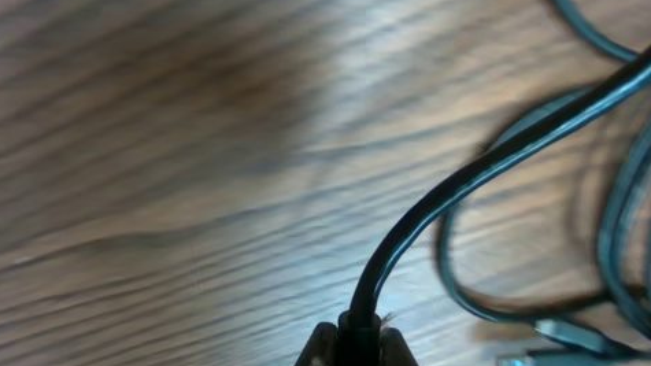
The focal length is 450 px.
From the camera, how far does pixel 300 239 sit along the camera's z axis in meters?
0.152

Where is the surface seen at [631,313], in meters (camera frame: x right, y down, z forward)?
(0.131, 0.056, 0.177)

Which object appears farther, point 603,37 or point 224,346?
point 224,346

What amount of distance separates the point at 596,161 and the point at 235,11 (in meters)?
0.134

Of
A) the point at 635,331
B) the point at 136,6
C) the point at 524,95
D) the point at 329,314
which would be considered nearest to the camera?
the point at 136,6

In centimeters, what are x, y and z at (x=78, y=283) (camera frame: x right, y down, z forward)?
(-7.8, 3.2, 14.8)

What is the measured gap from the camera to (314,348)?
0.264 ft

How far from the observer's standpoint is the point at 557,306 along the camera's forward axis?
6.96 inches

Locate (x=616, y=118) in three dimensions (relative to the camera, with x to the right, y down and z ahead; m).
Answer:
(0.104, -0.023, 0.150)

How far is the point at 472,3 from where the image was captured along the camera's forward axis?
0.131m

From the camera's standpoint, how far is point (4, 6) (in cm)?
11.9

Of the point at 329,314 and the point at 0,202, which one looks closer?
the point at 0,202

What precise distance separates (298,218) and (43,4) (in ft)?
0.293

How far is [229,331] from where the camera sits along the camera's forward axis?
0.527 feet

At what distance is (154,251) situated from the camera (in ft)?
0.482

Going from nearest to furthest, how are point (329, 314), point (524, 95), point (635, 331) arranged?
point (524, 95), point (329, 314), point (635, 331)

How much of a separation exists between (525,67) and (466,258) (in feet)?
0.232

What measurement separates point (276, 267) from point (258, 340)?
0.031 meters

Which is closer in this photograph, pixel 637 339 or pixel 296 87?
pixel 296 87

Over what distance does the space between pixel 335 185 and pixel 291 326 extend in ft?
0.185

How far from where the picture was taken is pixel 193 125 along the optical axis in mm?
135

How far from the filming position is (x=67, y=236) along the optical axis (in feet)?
0.466
